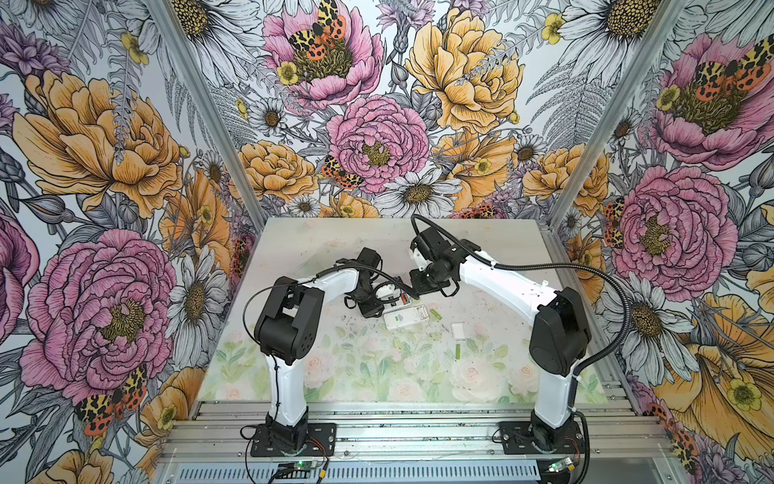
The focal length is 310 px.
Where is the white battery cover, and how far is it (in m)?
(458, 332), 0.942 m
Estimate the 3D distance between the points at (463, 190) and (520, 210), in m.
0.27
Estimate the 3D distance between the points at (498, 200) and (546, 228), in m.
0.25
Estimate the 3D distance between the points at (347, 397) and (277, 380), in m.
0.30
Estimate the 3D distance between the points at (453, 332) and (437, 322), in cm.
5.5
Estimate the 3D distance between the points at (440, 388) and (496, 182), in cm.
73.8
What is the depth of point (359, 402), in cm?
81.9
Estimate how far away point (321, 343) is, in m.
0.92
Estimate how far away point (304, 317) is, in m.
0.53
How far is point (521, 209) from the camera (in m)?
1.24
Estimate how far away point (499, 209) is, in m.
1.24
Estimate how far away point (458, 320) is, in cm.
97.3
